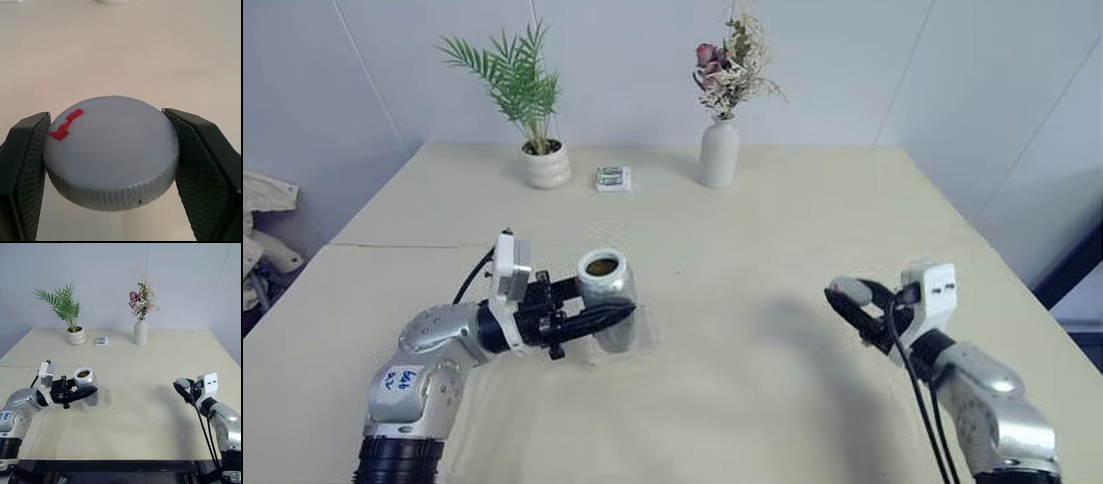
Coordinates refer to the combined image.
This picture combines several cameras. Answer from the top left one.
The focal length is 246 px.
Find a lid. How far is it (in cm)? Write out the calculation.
Location: (111, 150)
Edge pixels: (43, 153), (178, 153)
Size in pixels = 178 - 43 = 135 px
True size: about 4.4 cm
Distance from the camera = focal length * true size / size in pixels = 246 * 4.4 / 135 = 8.0 cm
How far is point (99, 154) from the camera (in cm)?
7.8
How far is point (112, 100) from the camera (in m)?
0.100
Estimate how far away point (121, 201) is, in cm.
6.9
